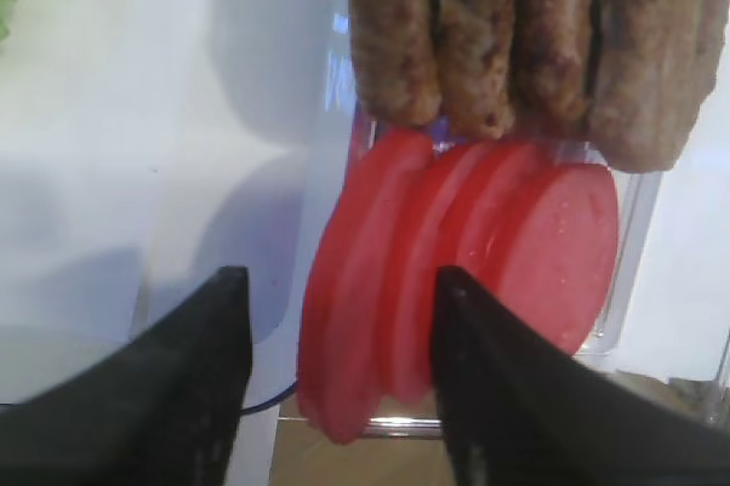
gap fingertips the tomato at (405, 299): 1.2 in
